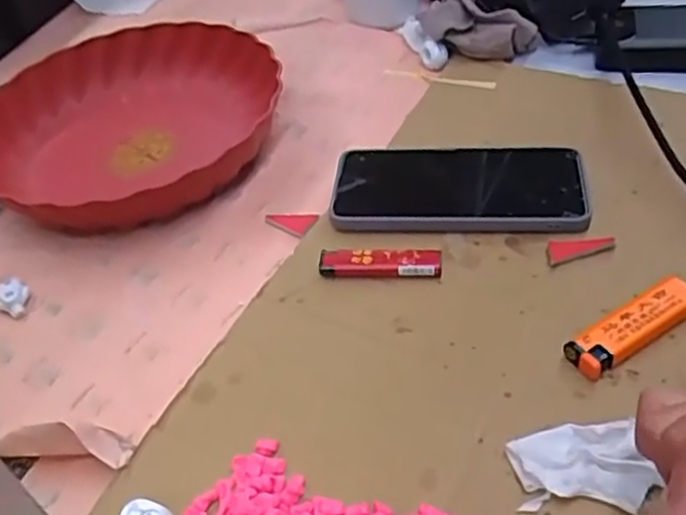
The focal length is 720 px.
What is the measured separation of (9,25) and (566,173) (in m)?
0.583

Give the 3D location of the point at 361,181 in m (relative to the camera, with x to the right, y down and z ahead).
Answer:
(0.013, -0.052, 0.496)

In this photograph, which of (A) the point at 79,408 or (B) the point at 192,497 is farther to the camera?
(A) the point at 79,408

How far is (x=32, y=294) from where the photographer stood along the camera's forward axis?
0.480 meters

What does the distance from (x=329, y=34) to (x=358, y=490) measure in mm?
454

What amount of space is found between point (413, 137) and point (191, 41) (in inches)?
9.19

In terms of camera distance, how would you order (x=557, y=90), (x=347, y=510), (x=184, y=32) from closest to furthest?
(x=347, y=510) < (x=557, y=90) < (x=184, y=32)

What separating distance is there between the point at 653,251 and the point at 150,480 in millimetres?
314

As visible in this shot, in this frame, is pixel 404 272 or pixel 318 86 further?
pixel 318 86

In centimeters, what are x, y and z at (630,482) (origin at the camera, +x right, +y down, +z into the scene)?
(13.1, 10.2, 33.0)

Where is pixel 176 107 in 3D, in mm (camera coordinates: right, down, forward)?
(-142, -128, 615)

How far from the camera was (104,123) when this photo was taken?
0.633 m

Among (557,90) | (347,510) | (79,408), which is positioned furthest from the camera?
(557,90)

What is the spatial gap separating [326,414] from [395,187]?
17.3 centimetres

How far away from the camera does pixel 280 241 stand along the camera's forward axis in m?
0.485

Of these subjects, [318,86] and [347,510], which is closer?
[347,510]

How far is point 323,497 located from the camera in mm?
347

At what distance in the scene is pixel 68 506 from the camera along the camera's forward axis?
0.367m

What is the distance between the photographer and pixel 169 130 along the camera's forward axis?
60.6 cm

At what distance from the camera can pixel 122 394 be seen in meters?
0.412

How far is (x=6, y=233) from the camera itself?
53.5 cm

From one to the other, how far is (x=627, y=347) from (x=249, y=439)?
0.202 meters

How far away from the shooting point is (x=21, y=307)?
46.7 cm
